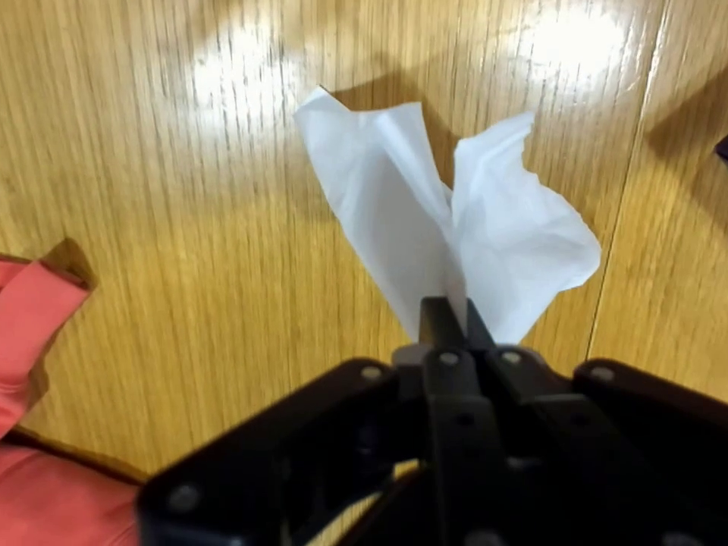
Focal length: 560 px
Operator: closest to cam between the surface at column 222, row 450 and the surface at column 121, row 230?
Robot: The surface at column 222, row 450
Operator: By what amount is the surface at column 231, row 341 deeper than the surface at column 38, row 111, in inches?
Robot: 2.4 inches
Operator: How far back from the lens is the surface at column 143, row 125, in inches?
Robot: 11.4 inches
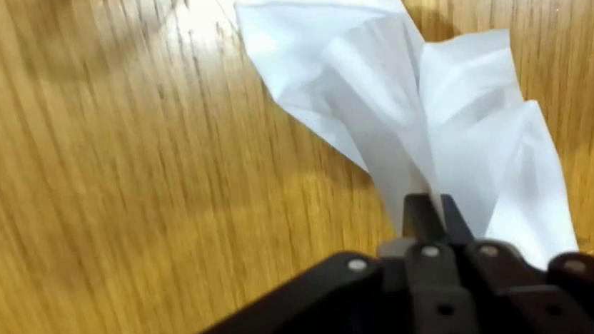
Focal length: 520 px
Operator: closest to cam between the surface at column 175, row 158 and the surface at column 56, row 319?
Robot: The surface at column 175, row 158
Operator: By what amount is the surface at column 200, row 302 deeper than the surface at column 287, row 132, in inches?
Robot: 1.5 inches
Operator: How far back from the lens is the surface at column 574, row 128, in inches?
Robot: 9.0 inches
